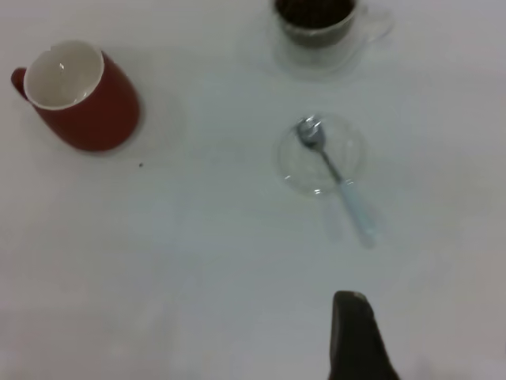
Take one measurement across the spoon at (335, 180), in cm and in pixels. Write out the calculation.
Real span ≈ 13.4 cm
Endpoints: (305, 118), (363, 236)
Span in pixels = √((363 - 305)² + (236 - 118)²) = 131 px
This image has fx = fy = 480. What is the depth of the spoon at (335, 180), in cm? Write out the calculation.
Distance = focal length · real span / span in pixels = 480 · 13.4 / 131 = 49.1 cm
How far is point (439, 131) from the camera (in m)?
0.464
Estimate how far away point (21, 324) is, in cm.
45.6
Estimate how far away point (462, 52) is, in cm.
49.1
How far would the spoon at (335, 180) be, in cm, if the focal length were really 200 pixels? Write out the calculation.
Distance = focal length · real span / span in pixels = 200 · 13.4 / 131 = 20.5 cm
